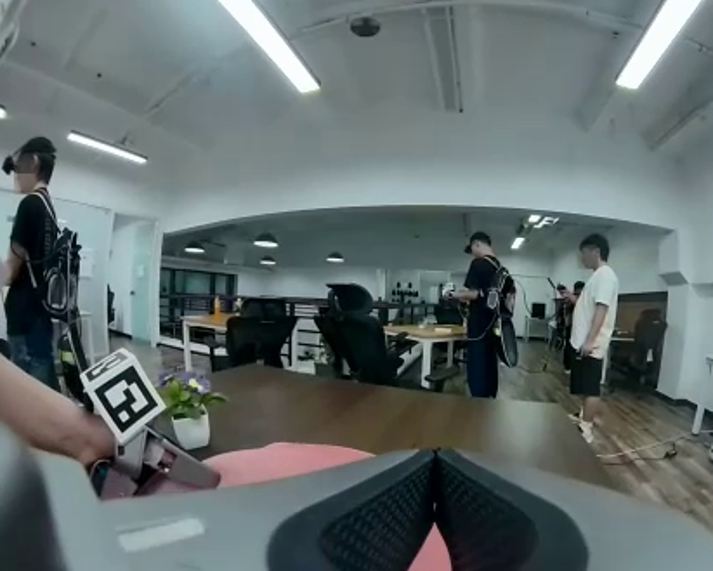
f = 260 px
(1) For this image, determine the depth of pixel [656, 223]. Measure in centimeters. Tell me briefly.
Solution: Pixel [656, 223] sits 158.8 centimeters from the camera.
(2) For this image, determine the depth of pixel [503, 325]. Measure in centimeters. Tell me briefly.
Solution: Pixel [503, 325] sits 185.1 centimeters from the camera.
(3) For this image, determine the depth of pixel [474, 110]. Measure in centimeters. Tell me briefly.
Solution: Pixel [474, 110] sits 251.9 centimeters from the camera.
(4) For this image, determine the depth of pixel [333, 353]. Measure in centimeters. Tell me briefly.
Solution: Pixel [333, 353] sits 219.6 centimeters from the camera.
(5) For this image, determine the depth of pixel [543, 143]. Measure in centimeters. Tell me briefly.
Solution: Pixel [543, 143] sits 219.5 centimeters from the camera.
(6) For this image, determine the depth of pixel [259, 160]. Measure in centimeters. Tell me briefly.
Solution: Pixel [259, 160] sits 371.1 centimeters from the camera.
